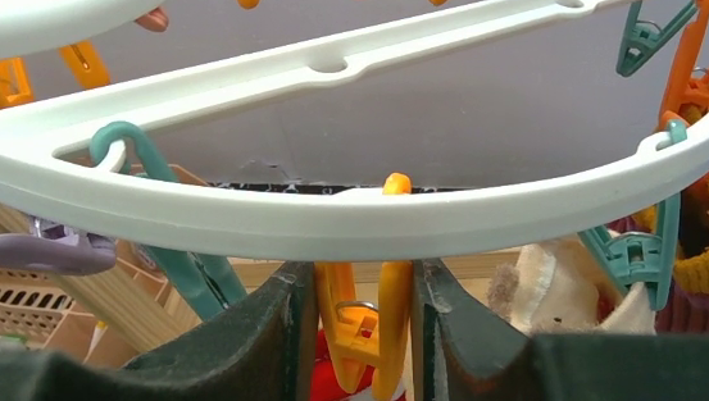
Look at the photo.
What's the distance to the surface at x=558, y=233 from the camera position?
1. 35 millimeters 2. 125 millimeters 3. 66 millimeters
2
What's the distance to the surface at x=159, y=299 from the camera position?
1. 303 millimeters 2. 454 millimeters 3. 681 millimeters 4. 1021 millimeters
3
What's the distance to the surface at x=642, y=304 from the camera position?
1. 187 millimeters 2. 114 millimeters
1
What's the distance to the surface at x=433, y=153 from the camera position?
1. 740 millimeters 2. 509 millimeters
1
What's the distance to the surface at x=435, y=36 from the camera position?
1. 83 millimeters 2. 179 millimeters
2
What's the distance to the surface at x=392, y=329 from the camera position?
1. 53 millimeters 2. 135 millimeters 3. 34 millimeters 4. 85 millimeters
2
